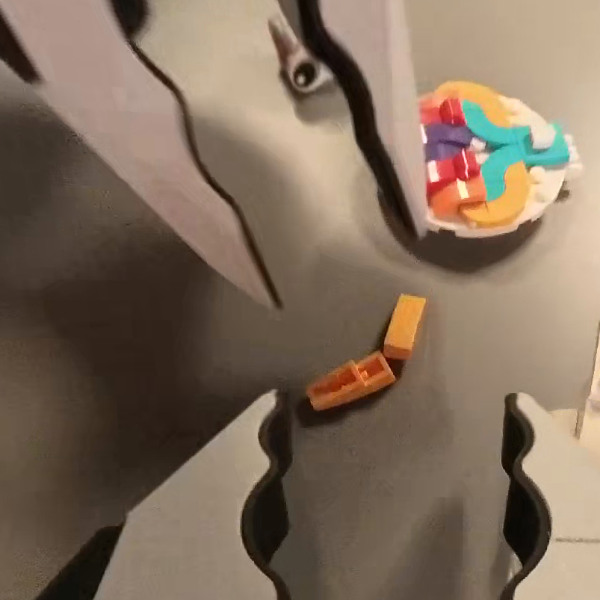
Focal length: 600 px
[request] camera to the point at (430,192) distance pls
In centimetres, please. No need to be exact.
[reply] 20 centimetres
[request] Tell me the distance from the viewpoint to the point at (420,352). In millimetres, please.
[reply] 179 millimetres
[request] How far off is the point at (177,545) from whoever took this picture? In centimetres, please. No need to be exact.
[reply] 9 centimetres
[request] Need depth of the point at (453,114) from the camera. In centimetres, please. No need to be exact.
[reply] 21 centimetres
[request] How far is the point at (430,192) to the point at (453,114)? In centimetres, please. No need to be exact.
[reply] 3 centimetres
